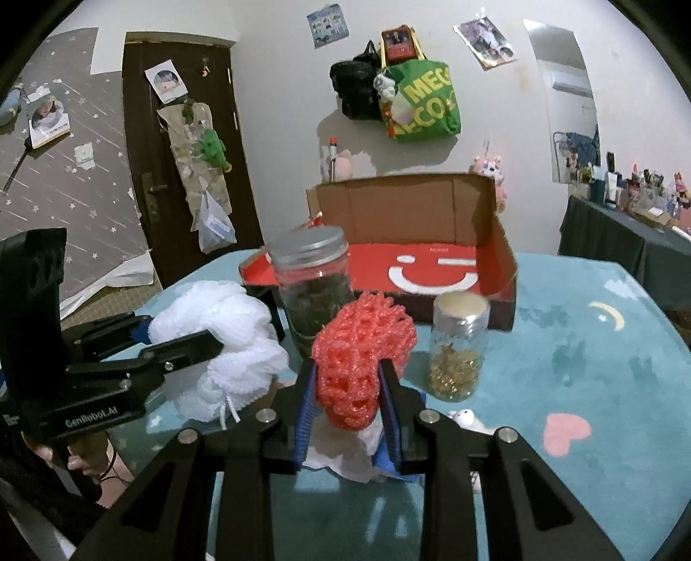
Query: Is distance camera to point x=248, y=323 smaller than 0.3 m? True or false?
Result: true
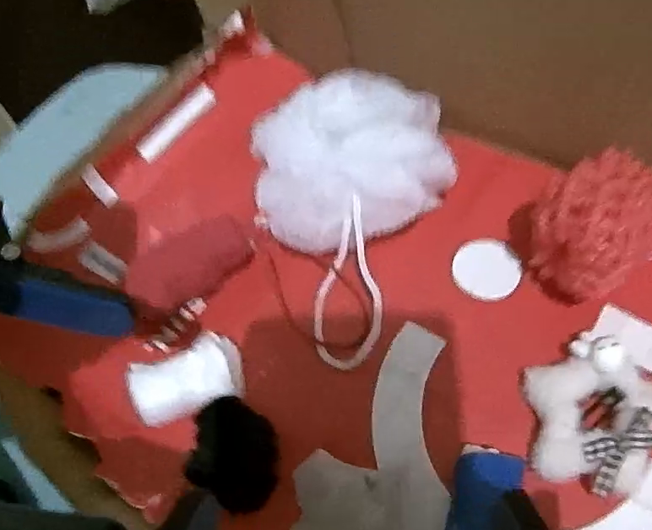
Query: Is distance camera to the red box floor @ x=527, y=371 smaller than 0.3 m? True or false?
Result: true
